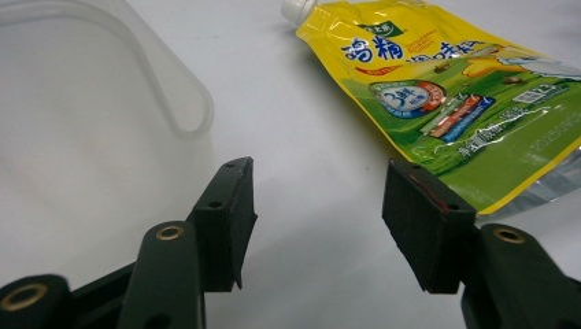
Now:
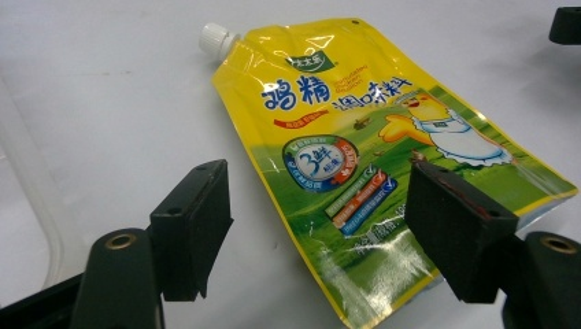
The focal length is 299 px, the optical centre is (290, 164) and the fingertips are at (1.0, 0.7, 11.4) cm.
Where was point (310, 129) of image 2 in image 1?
[389, 77]
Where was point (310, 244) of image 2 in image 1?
[411, 152]
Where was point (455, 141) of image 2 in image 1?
[550, 67]
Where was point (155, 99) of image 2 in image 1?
[241, 55]
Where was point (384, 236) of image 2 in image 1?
[490, 138]
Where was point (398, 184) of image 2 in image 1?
[496, 100]
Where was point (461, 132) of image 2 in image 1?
[551, 63]
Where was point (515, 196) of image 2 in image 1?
out of view
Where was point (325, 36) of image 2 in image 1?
[391, 10]
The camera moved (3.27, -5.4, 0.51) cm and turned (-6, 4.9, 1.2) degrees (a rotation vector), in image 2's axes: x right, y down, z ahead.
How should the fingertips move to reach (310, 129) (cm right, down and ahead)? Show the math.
Match in image 1: (389, 77)
Lens distortion: small
Without the rotation = (389, 77) rotated by (6, -4.9, -1.2) degrees = (362, 43)
Disparity in y = 43 − 129 = -86 px
Pixels from centre = 43 − 164 = -121 px
Depth = (focal length × move down − pixels from centre × move ahead) ÷ disparity = (299 × (-5.4) − (-121) × 0.51) ÷ (-86) = (-1614.6 − (-61.71)) ÷ (-86) = -1552.89 ÷ (-86) = 18.1 cm
Right of the camera = (x − centre x) × depth ÷ focal length = (310 − 290) × 18.1 ÷ 299 = 1.2 cm
Down from the camera = (y − centre y) × depth ÷ focal length = (129 − 164) × 18.1 ÷ 299 = -2.1 cm
From the fingertips = (right, down, depth) − fingertips = (1.2, -2.1, 18.1) − (1.0, 0.7, 11.4) = (0.2, -2.8, 6.7) cm
Would closing now pinch that exact spot? no
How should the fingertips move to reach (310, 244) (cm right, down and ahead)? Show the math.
Match in image 1: (411, 152)
Lens distortion: small
Without the rotation = (411, 152) rotated by (6, -4.9, -1.2) degrees = (383, 119)
Disparity in y = 119 − 244 = -125 px
Pixels from centre = 119 − 164 = -45 px
Depth = (focal length × move down − pixels from centre × move ahead) ÷ disparity = (299 × (-5.4) − (-45) × 0.51) ÷ (-125) = (-1614.6 − (-22.95)) ÷ (-125) = -1591.65 ÷ (-125) = 12.7 cm
Right of the camera = (x − centre x) × depth ÷ focal length = (310 − 290) × 12.7 ÷ 299 = 0.8 cm
Down from the camera = (y − centre y) × depth ÷ focal length = (244 − 164) × 12.7 ÷ 299 = 3.4 cm
From the fingertips = (right, down, depth) − fingertips = (0.8, 3.4, 12.7) − (1.0, 0.7, 11.4) = (-0.2, 2.7, 1.3) cm
Would closing now pinch that exact spot? no
